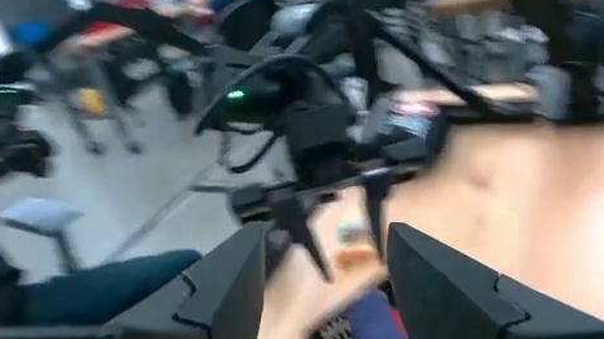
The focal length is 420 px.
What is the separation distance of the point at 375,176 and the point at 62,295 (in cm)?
98.8

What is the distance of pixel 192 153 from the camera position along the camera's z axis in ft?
10.585

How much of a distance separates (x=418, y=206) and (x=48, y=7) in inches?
216.48

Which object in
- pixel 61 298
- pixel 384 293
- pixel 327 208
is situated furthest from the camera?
pixel 61 298

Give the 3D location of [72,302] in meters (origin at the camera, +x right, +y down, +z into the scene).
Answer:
(-0.573, 0.332, 1.023)

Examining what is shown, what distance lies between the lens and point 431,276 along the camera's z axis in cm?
8.2

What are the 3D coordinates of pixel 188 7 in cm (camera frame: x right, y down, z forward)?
(-105.4, -150.5, 383.2)

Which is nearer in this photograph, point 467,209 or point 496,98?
point 467,209

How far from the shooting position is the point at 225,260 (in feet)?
0.266

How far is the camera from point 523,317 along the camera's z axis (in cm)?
6.1

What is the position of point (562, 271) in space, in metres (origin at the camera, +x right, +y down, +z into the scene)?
(0.268, 0.105, 0.433)

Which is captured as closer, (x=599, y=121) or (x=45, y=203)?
(x=599, y=121)

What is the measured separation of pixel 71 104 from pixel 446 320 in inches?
163.94

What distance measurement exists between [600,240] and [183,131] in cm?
360.0

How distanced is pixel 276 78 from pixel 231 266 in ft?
1.062

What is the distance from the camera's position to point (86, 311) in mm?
1026

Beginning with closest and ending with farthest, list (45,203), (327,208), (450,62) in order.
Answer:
(327,208) < (45,203) < (450,62)

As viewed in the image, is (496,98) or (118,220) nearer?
(496,98)

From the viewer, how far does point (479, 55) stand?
294.9cm

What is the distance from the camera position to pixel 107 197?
289.0 cm

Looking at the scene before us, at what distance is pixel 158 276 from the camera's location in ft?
3.619

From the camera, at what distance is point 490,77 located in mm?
3004

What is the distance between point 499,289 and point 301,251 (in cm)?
50.1
